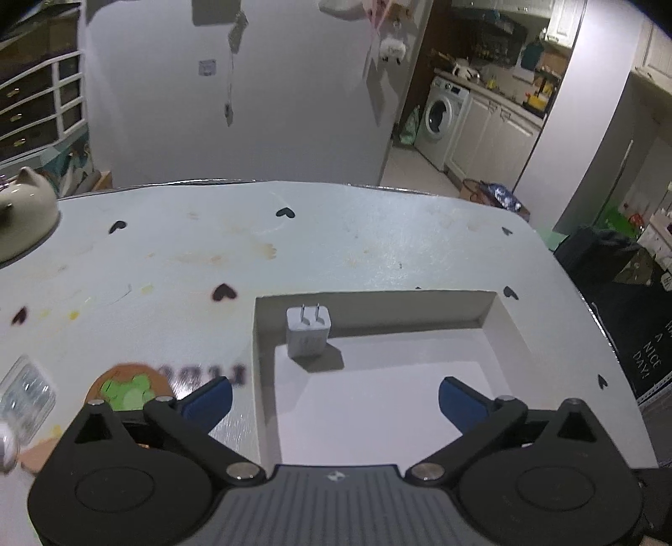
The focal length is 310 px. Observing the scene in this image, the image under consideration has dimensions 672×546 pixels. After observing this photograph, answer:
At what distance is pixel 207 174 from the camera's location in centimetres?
100.6

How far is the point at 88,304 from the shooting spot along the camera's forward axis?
0.916ft

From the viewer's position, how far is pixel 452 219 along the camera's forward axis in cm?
51.5

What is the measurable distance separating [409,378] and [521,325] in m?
0.20

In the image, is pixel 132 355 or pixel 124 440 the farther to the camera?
pixel 132 355

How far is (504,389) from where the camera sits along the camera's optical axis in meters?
0.30

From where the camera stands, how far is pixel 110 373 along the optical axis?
0.23m

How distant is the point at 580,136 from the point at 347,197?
155.0 cm

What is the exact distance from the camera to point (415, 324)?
13.32 inches

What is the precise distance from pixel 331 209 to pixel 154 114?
2.781ft

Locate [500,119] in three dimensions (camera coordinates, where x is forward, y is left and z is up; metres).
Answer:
(1.653, -1.134, 1.290)

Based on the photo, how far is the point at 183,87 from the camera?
2.436ft

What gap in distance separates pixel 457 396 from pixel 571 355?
0.38m

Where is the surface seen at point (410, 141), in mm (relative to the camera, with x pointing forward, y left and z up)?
(2809, -768, 1686)

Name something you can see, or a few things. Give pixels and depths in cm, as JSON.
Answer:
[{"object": "upright charger plug", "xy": [308, 332], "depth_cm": 26.1}]

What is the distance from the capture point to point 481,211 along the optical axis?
1.849 ft

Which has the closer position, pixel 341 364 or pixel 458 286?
pixel 341 364

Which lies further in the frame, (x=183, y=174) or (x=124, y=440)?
(x=183, y=174)
